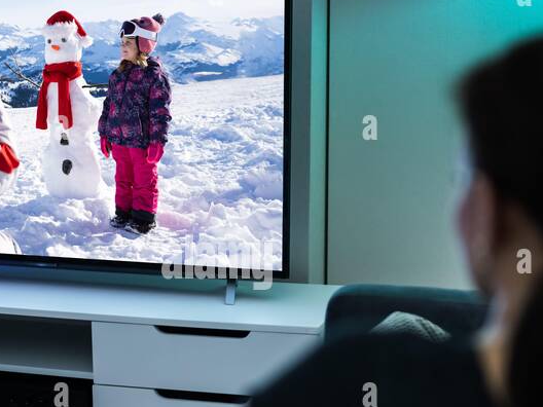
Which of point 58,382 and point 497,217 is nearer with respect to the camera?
point 497,217

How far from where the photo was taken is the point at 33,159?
11.0 feet

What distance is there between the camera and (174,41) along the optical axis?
323 centimetres

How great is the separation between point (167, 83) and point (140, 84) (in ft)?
0.25

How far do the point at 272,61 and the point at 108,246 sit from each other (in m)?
0.69

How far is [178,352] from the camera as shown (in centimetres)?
307

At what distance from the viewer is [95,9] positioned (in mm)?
3270

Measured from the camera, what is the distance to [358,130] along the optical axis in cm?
339

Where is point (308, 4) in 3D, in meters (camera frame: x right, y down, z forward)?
(0.10, -0.53, 3.27)

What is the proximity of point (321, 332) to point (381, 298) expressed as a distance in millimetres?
361

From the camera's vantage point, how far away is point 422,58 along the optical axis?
3314mm

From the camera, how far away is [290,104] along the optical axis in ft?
10.3

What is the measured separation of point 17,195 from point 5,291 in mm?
275

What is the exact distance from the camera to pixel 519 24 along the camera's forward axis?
3.24 meters

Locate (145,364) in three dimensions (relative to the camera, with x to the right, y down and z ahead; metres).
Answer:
(-0.33, 0.42, 3.10)

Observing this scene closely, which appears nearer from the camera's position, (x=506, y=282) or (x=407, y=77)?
(x=506, y=282)

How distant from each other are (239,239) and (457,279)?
0.64 metres

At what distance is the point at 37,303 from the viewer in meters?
3.21

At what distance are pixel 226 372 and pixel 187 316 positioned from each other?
0.18 m

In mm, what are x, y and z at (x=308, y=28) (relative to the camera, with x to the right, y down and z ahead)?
(97, -469, 3280)

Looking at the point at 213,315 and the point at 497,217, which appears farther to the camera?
the point at 213,315
